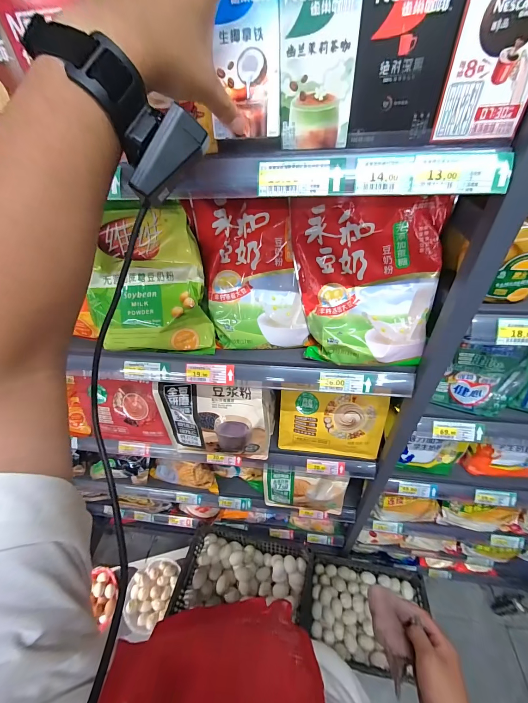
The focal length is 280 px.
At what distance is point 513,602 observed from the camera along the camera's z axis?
3.591 feet

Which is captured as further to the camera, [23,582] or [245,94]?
[245,94]

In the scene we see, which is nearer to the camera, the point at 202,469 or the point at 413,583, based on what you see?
the point at 202,469

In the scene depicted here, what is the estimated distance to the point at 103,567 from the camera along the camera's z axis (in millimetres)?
1305

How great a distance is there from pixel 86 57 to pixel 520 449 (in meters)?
0.977

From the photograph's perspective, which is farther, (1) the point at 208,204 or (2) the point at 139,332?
(2) the point at 139,332

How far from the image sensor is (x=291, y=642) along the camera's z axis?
333 mm

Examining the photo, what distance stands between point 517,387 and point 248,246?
1.824 ft

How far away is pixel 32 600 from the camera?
157 millimetres

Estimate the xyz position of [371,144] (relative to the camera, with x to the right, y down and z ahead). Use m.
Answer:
(0.115, -0.221, 0.301)

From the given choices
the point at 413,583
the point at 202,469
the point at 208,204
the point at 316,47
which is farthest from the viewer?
the point at 413,583

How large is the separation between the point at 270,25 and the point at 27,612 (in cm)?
47.1

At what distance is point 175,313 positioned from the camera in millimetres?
499

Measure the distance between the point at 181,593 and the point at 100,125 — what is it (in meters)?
1.267

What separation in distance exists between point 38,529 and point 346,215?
1.685 feet

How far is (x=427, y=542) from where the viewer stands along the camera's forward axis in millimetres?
1034

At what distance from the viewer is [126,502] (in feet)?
3.651

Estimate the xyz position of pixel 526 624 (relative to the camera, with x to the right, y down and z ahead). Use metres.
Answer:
(0.994, 1.033, 1.070)

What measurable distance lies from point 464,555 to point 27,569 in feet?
4.413

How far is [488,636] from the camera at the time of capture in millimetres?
1081

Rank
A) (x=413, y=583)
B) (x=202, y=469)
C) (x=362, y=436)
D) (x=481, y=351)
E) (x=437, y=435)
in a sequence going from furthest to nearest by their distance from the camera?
1. (x=413, y=583)
2. (x=202, y=469)
3. (x=362, y=436)
4. (x=437, y=435)
5. (x=481, y=351)

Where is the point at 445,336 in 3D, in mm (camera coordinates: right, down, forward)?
(272, -23, 425)

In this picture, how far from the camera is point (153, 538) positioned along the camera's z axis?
55.28 inches
